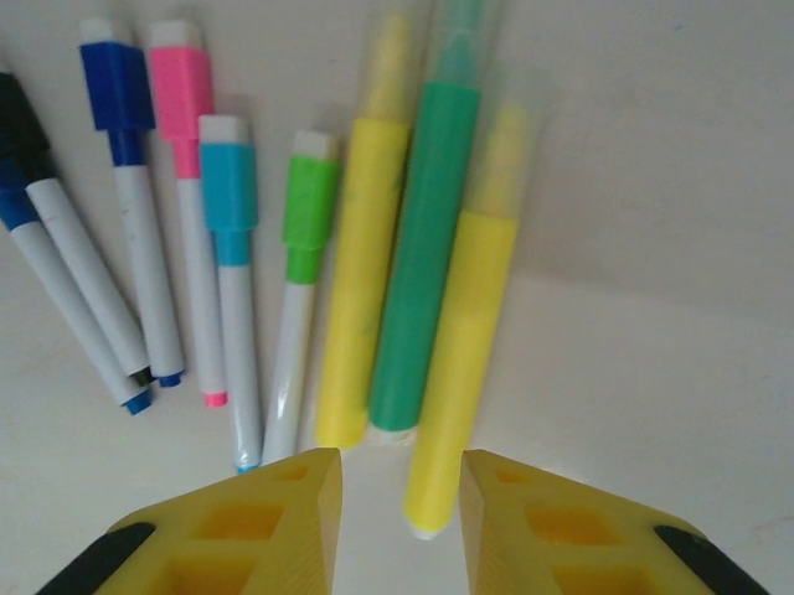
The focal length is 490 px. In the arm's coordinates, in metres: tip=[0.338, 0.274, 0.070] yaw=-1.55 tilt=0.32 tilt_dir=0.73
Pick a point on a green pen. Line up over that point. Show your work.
Green pen: pixel (464, 24)
Going straight down, the gripper lands at: (433, 386)
Error right in the picture ≈ 0.005 m
Error up in the picture ≈ 0.093 m
Picture right, in the arm's axes = (cos(yaw), sin(yaw)) = (cos(-1.55), sin(-1.55)) = (0.021, -1.000)
Picture up, in the arm's axes = (-sin(yaw), cos(yaw)) = (1.000, 0.021)
Move = error right · picture right + error up · picture up = 0.005 · (0.021, -1.000) + 0.093 · (1.000, 0.021) = (0.093, -0.003) m
New position = tip + move = (0.338, 0.274) + (0.093, -0.003) = (0.431, 0.271) m
Length of the move = √(0.093² + (-0.003)²) = 0.093 m
Lined up to begin with (within 0.02 m)? 0.093 ≥ 0.02, so no
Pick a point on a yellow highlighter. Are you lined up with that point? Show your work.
Yellow highlighter: pixel (381, 129)
Going straight down, the gripper lands at: (433, 386)
Error right in the picture ≈ -0.015 m
Error up in the picture ≈ 0.067 m
Picture right, in the arm's axes = (cos(yaw), sin(yaw)) = (cos(-1.55), sin(-1.55)) = (0.021, -1.000)
Picture up, in the arm's axes = (-sin(yaw), cos(yaw)) = (1.000, 0.021)
Move = error right · picture right + error up · picture up = -0.015 · (0.021, -1.000) + 0.067 · (1.000, 0.021) = (0.067, 0.016) m
New position = tip + move = (0.338, 0.274) + (0.067, 0.016) = (0.405, 0.290) m
Length of the move = √(0.067² + 0.016²) = 0.069 m
Lined up (within 0.02 m)? 0.069 ≥ 0.02, so no
